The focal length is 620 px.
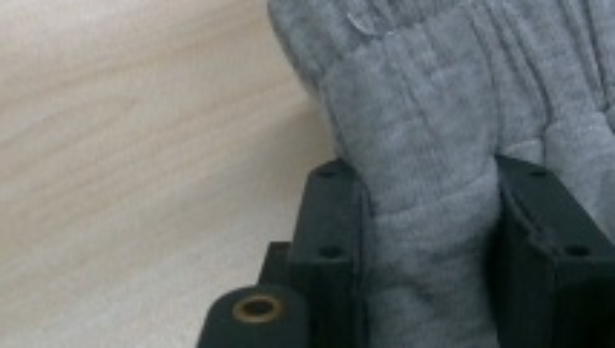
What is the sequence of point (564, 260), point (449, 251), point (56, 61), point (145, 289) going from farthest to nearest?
point (56, 61)
point (145, 289)
point (449, 251)
point (564, 260)

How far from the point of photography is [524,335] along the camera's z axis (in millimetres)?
78

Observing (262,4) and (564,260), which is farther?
(262,4)

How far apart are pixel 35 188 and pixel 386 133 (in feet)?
0.27

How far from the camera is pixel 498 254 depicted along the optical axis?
8.9 cm

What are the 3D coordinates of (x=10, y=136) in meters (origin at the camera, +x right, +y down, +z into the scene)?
(-0.064, -0.008, 0.142)

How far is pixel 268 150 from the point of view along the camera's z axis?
0.462ft

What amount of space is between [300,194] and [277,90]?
0.087 ft

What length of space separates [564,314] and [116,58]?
4.66 inches

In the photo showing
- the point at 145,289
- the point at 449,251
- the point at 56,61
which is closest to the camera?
the point at 449,251

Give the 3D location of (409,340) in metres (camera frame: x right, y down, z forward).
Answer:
(0.015, 0.024, 0.090)

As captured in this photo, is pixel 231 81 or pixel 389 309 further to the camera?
pixel 231 81

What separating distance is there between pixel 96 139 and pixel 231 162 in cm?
3.0

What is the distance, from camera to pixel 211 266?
0.13 metres

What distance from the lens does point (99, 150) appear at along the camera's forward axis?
141 mm

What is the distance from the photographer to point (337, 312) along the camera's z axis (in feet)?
0.24

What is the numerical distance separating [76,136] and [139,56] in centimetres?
2.4

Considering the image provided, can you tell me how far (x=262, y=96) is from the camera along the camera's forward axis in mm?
147

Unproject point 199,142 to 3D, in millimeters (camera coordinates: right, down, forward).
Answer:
(-23, -7, 142)

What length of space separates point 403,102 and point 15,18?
0.357ft

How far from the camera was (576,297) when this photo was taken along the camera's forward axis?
68 mm

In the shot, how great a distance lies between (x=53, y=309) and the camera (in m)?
0.13

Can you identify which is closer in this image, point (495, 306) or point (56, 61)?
point (495, 306)
